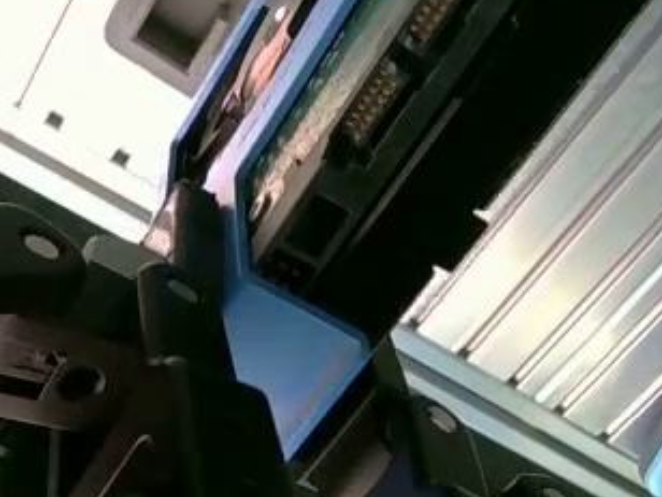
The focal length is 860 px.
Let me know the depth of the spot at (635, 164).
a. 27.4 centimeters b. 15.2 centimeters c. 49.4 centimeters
c. 49.4 centimeters
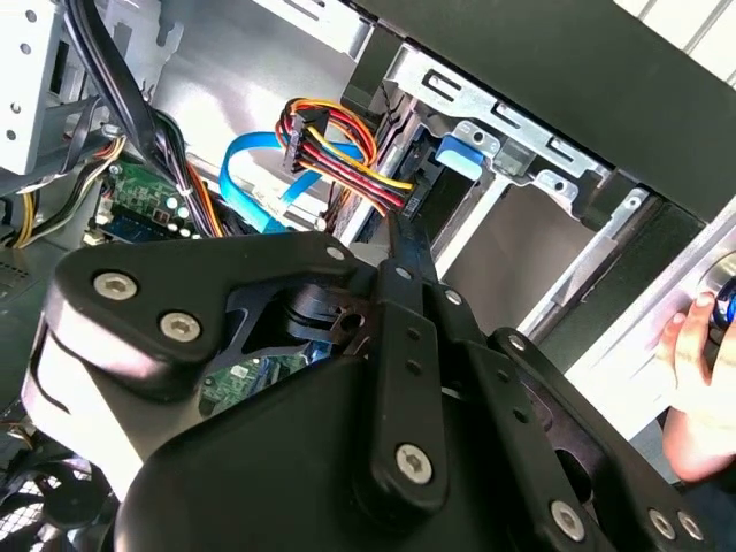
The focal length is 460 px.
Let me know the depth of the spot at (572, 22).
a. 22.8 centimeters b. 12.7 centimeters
b. 12.7 centimeters
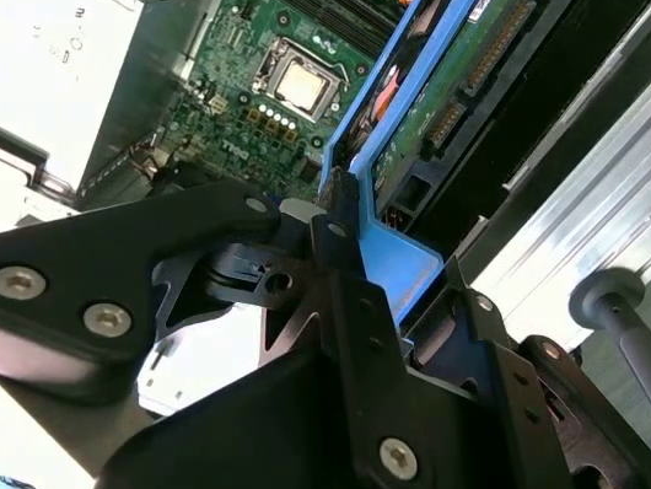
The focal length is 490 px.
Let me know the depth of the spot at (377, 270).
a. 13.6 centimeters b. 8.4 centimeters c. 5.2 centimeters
a. 13.6 centimeters
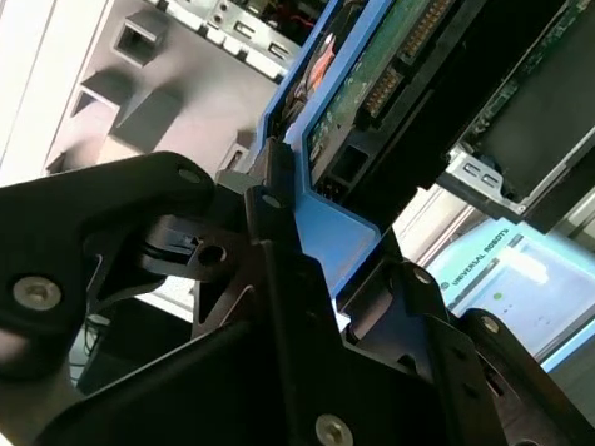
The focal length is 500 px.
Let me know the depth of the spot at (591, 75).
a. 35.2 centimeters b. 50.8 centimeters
a. 35.2 centimeters
